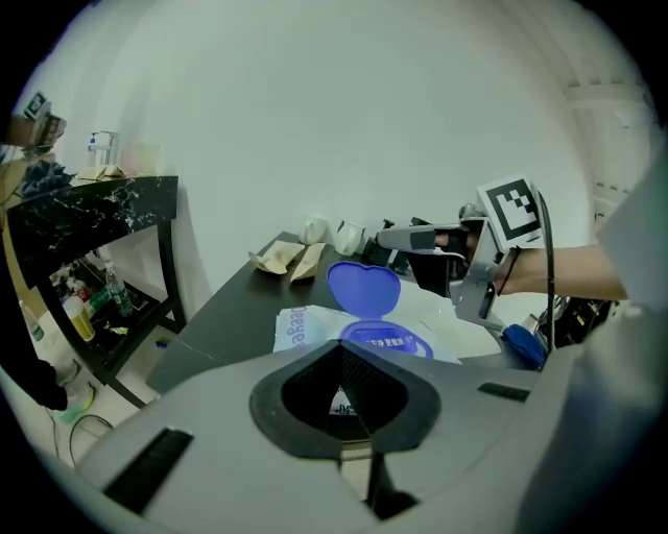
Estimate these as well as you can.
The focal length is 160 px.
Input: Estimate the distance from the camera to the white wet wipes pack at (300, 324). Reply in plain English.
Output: Measured from the camera, the white wet wipes pack at (300, 324) is 141mm away.
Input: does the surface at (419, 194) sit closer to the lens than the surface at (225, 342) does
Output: No
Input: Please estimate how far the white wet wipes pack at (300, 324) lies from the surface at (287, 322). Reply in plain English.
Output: The white wet wipes pack at (300, 324) and the surface at (287, 322) are 15mm apart.
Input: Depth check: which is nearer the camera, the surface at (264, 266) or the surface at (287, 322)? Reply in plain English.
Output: Of the surface at (264, 266) and the surface at (287, 322), the one in front from the camera's view is the surface at (287, 322).
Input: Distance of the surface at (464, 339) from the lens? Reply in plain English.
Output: The surface at (464, 339) has a depth from the camera of 276mm.
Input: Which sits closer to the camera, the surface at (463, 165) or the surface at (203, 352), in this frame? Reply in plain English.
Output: For the surface at (463, 165) versus the surface at (203, 352), closer to the camera is the surface at (203, 352).
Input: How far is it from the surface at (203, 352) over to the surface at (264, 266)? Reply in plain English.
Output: The actual distance between the surface at (203, 352) and the surface at (264, 266) is close to 139mm.
